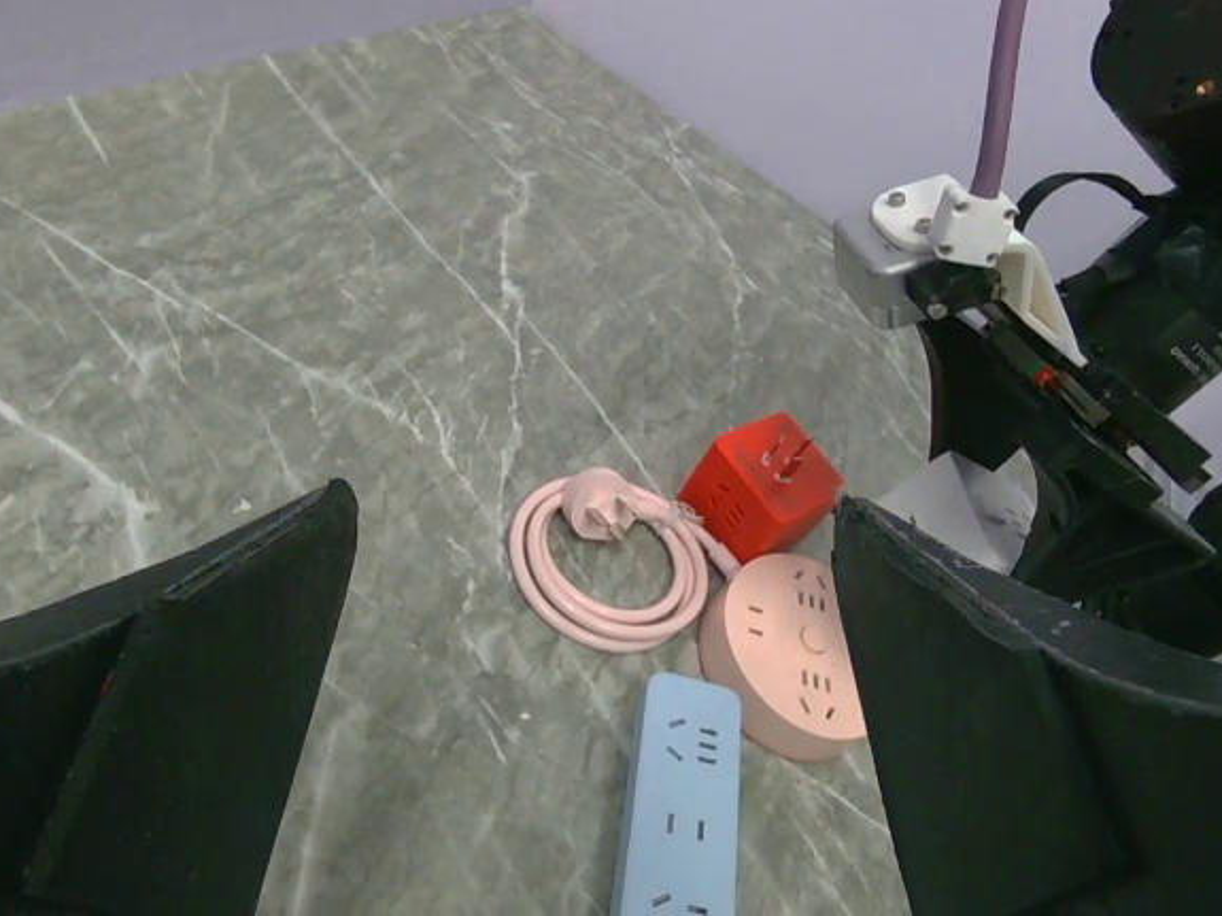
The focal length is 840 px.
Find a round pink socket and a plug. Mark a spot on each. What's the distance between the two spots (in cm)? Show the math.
Round pink socket: pixel (808, 630), depth ≈ 41.6 cm
Plug: pixel (761, 489), depth ≈ 42.7 cm
Difference across the image ≈ 7.3 cm
Depth difference = 42.7 − 41.6 = 1.1 cm
Straight-line distance = √(difference across the image² + depth difference²) = √(7.3² + 1.1²) = 7.4 cm
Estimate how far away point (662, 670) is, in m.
0.403
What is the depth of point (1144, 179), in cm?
67.6
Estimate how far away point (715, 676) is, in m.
0.402
